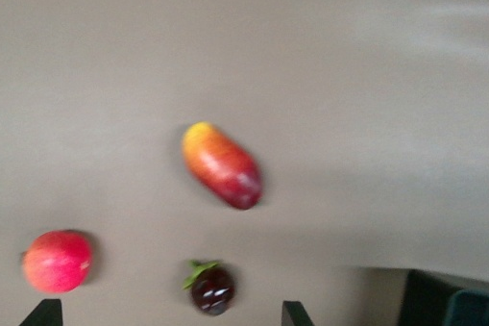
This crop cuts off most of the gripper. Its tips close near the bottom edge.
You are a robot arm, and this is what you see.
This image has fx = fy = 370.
Q: What's the straight-line gap from fingertip to the red apple seen at (56, 263)? I need it in millimeters.
A: approximately 315 mm
